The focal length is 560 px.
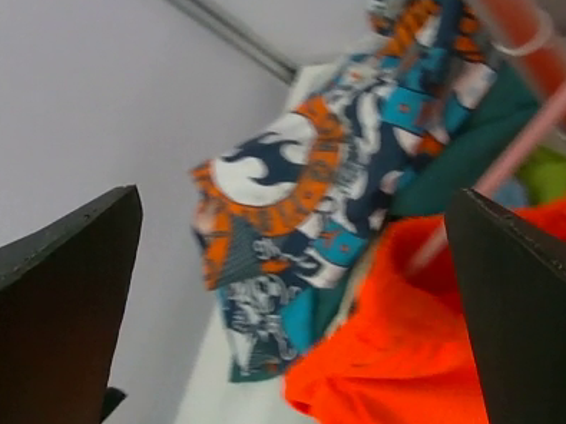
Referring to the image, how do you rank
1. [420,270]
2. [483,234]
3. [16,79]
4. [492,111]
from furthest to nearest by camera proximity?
[16,79], [492,111], [420,270], [483,234]

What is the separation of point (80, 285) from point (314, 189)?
353mm

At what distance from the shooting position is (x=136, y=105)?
2.473 ft

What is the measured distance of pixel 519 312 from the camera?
0.345 feet

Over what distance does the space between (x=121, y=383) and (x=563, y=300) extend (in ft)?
2.567

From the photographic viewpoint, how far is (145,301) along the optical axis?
798mm

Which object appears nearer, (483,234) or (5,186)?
(483,234)

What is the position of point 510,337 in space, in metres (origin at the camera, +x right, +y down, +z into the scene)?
(0.046, 0.025, 0.110)

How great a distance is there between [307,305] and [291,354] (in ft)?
0.194

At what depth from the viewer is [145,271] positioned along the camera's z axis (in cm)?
79.2

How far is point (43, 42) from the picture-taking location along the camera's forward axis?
0.666m

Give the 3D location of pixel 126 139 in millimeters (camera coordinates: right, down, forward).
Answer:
(-213, -105, 753)

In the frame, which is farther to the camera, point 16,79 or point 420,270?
point 16,79

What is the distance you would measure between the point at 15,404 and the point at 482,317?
3.76 inches

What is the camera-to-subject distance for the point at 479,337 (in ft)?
0.420

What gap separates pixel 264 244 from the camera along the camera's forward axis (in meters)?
0.489

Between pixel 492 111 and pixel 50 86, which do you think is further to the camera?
pixel 50 86

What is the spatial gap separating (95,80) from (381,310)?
2.046 ft

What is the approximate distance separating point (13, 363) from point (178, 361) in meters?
0.784

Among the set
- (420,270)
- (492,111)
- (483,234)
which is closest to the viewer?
(483,234)

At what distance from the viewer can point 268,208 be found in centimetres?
48.3

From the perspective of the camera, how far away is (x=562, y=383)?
90 millimetres

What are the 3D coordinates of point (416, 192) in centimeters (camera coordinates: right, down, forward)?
(10.7, -1.9, 43.3)
